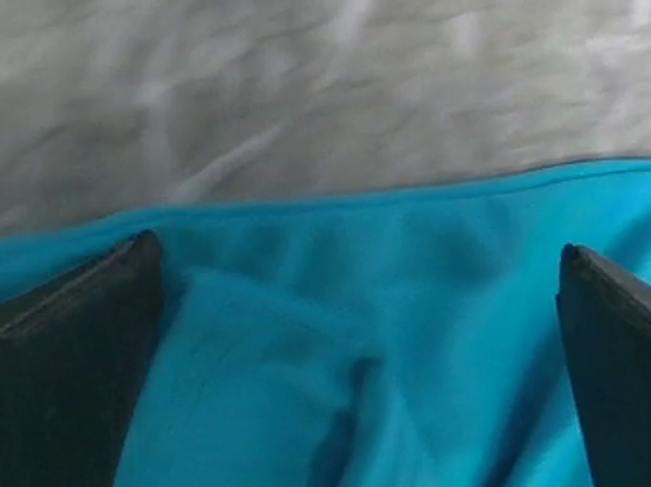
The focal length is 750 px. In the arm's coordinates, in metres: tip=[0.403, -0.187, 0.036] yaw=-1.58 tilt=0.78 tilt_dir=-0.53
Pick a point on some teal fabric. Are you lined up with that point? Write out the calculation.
Teal fabric: pixel (354, 413)
Spot straight below the gripper: (319, 229)
Offset right in the picture ≈ 0.007 m
Offset up in the picture ≈ -0.046 m
Picture right, in the arm's axes = (cos(yaw), sin(yaw)) = (cos(-1.58), sin(-1.58)) = (-0.009, -1.000)
Picture up, in the arm's axes = (-sin(yaw), cos(yaw)) = (1.000, -0.009)
Move = offset right * picture right + offset up * picture up = 0.007 * (-0.009, -1.000) + (-0.046) * (1.000, -0.009) = (-0.046, -0.007) m
Goal = tip + move = (0.403, -0.187) + (-0.046, -0.007) = (0.357, -0.194) m
Distance to move = sqrt((-0.046)^2 + (-0.007)^2) = 0.047 m
Lined up (within 0.02 m)? 0.047 >= 0.02, so no
